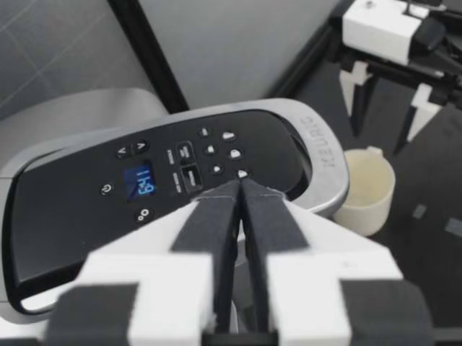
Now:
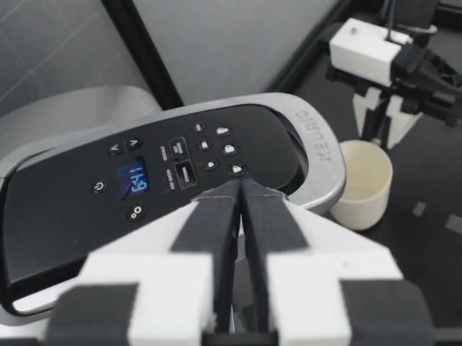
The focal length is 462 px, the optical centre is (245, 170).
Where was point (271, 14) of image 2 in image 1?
[275, 17]
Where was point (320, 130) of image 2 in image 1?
[324, 137]
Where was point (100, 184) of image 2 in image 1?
[108, 186]
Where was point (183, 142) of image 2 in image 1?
[190, 146]
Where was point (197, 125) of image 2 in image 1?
[203, 129]
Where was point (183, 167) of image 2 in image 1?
[190, 171]
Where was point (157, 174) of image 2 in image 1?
[164, 177]
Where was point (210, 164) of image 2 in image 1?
[216, 169]
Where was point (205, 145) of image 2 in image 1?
[211, 150]
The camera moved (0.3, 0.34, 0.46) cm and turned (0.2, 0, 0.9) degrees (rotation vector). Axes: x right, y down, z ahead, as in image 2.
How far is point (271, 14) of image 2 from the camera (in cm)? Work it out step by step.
Match in image 1: (275, 17)
Lens distortion: small
Corrected for the turn = (275, 17) rotated by (-0.2, 0, -0.9) degrees = (273, 18)
Disparity in y = 18 - 14 = 4 px, too small to triangulate
Depth by eye: about 61.1 cm
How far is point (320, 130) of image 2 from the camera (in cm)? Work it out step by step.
Match in image 1: (324, 137)
Lens distortion: small
Corrected for the turn = (324, 137) rotated by (-0.2, 0, -0.9) degrees = (323, 137)
Disparity in y = 137 - 130 = 7 px, too small to triangulate
Depth by eye: about 28.1 cm
